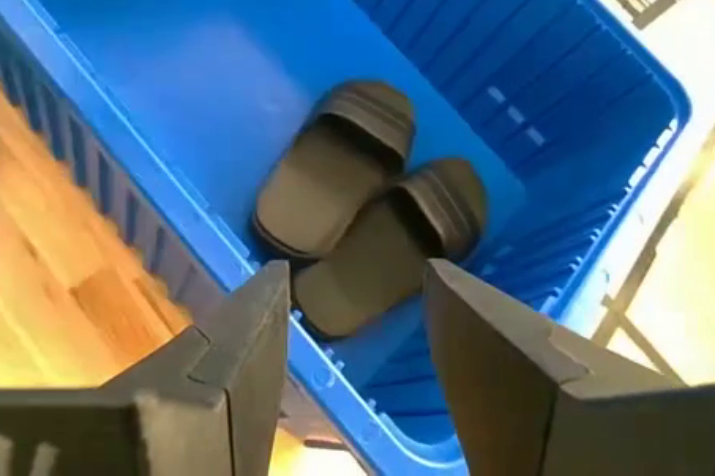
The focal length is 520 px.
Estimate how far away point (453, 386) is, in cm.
9.0
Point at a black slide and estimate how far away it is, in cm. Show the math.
Location: (346, 158)
Opposite edges: (294, 143), (370, 196)
Span in the image = √((370 - 294)² + (196 - 143)²) = 93 px
Real span ≈ 8.9 cm
Depth = focal length · real span / span in the image = 520 · 8.9 / 93 = 49.8 cm
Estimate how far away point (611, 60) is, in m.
0.471
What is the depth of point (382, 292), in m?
0.465
